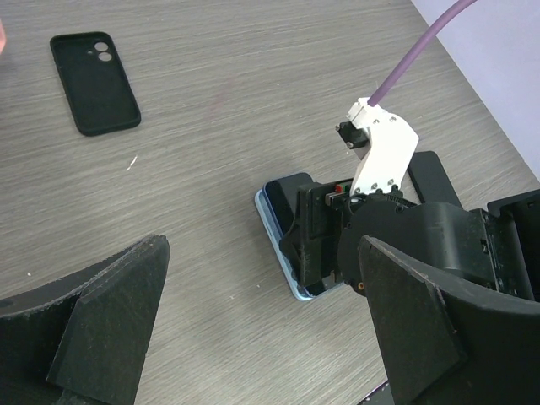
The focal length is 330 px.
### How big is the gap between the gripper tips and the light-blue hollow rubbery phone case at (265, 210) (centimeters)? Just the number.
27.0

